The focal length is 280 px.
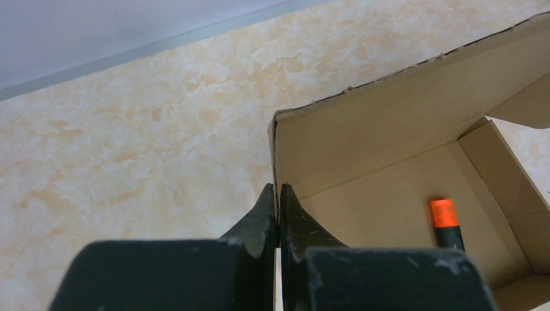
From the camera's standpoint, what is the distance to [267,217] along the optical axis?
0.098 m

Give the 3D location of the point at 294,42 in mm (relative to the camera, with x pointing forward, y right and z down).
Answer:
(405, 22, -164)

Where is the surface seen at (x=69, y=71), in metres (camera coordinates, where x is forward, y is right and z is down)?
(0.397, -0.302, -0.121)

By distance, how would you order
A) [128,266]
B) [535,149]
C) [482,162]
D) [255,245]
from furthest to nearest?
[535,149] → [482,162] → [255,245] → [128,266]

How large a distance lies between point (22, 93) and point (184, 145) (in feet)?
0.811

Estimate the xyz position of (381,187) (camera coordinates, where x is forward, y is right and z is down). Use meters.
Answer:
(0.362, 0.132, 0.041)

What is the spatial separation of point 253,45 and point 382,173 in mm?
256

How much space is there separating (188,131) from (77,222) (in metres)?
0.184

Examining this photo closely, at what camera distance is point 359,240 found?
13.75 inches

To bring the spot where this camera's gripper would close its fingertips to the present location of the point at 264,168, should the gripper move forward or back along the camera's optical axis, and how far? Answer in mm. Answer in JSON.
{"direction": "forward", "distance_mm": 224}

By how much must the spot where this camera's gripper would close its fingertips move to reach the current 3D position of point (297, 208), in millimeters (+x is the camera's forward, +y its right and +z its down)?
(-41, 7, 1)

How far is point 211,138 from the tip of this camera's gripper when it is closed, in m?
0.252

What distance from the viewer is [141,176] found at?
14.59 inches

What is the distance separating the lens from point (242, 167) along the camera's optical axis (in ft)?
1.224

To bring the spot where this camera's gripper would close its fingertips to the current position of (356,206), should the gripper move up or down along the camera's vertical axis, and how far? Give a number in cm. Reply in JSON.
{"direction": "down", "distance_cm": 4.6}

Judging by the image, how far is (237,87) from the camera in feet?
1.288

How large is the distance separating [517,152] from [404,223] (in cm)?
19.1

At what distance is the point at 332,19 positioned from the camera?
41.1 cm

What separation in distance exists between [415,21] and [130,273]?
1.598ft

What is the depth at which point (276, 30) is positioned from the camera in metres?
0.408

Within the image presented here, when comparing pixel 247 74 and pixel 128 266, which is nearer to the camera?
pixel 128 266

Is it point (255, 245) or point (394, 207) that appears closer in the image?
point (255, 245)

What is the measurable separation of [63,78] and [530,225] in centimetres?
63.6

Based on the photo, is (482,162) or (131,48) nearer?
(482,162)

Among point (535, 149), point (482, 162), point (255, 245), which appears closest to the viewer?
point (255, 245)

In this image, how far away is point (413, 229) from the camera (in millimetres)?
351

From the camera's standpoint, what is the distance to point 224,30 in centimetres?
40.9
